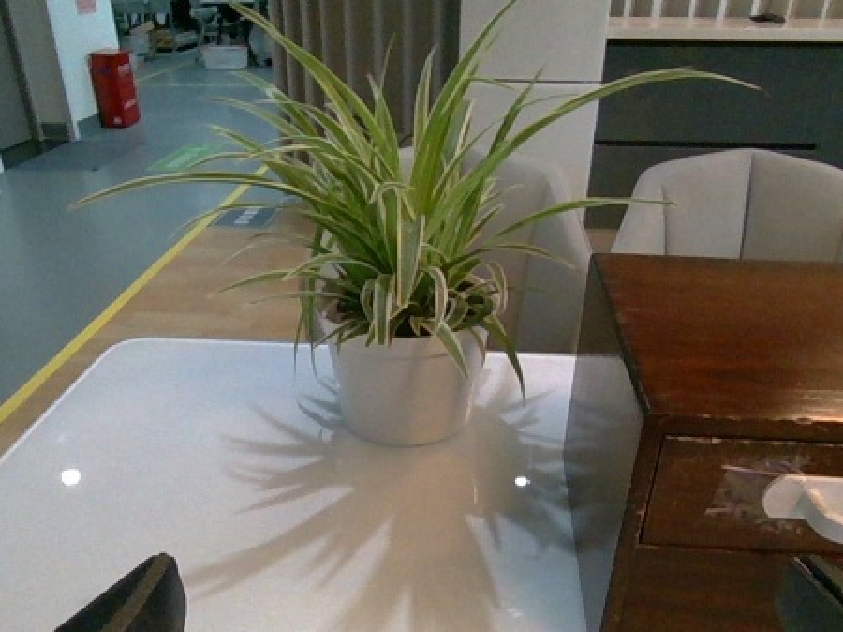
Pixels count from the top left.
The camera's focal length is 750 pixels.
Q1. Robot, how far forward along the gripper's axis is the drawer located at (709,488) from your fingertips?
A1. roughly 0.259 m

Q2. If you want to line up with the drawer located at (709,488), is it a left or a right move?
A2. right

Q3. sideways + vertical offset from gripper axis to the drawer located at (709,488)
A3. right 0.158 m, down 0.165 m

